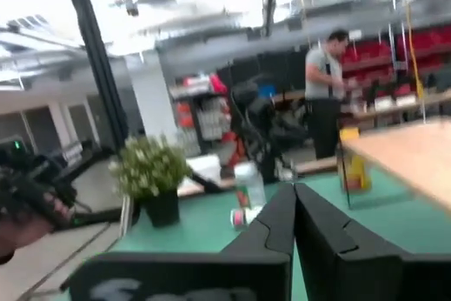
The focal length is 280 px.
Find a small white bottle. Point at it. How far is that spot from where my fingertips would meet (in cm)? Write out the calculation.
Where the fingertips would meet: pixel (291, 193), depth: about 10.9 cm
Small white bottle: pixel (248, 180), depth: about 58.7 cm
Forward = object depth - fingertip depth = 58.7 - 10.9 = 47.8 cm
Right of the fingertips: about -4.3 cm
Down from the fingertips: about 5.4 cm
Total distance = sqrt(forward^2 + right^2 + down^2) = sqrt(47.8^2 + (-4.3)^2 + 5.4^2) = 48.3 cm
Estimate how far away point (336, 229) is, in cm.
6.8
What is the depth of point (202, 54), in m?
4.02
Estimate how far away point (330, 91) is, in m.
2.44
